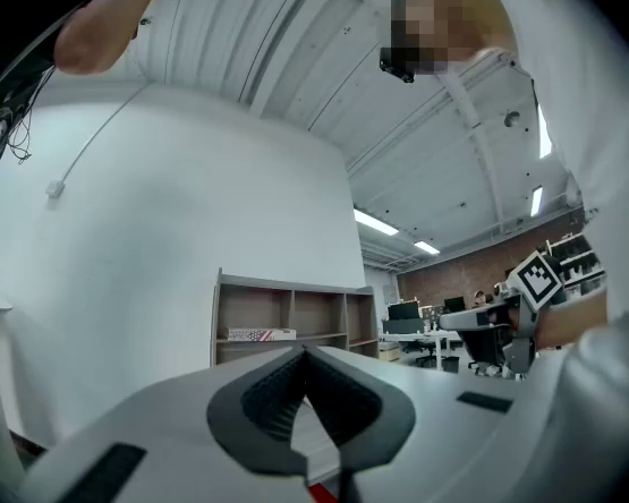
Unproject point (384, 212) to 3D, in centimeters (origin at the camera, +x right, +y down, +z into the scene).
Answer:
(135.9, -76.0, 316.9)

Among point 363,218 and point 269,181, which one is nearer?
point 269,181

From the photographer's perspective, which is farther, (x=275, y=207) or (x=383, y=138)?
(x=383, y=138)

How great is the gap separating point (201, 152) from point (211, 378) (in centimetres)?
127.5

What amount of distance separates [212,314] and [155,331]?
25.3 cm

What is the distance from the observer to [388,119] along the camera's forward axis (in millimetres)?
1566

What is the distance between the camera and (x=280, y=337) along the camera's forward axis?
594mm

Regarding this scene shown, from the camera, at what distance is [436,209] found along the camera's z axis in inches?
117.74

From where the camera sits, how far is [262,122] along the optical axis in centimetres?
132.0

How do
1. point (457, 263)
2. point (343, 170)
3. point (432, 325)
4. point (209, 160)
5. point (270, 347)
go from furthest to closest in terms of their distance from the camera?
1. point (457, 263)
2. point (432, 325)
3. point (343, 170)
4. point (209, 160)
5. point (270, 347)

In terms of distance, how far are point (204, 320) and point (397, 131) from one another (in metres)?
2.487

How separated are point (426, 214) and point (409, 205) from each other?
585 millimetres

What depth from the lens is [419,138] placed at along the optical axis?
68.43 inches

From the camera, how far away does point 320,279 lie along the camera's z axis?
3.359 ft

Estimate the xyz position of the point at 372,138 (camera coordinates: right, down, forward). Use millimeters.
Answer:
(702, -1353, 1812)

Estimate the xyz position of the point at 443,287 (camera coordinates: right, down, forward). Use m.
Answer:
(3.784, 1.004, 4.316)

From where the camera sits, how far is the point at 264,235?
3.037ft

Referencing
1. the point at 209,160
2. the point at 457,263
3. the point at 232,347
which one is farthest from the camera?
the point at 457,263

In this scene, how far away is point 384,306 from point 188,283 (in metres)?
4.870

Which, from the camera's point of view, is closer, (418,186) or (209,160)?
(209,160)

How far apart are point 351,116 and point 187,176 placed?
5.592ft

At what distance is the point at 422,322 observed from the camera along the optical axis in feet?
7.638

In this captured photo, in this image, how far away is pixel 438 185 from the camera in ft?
7.944
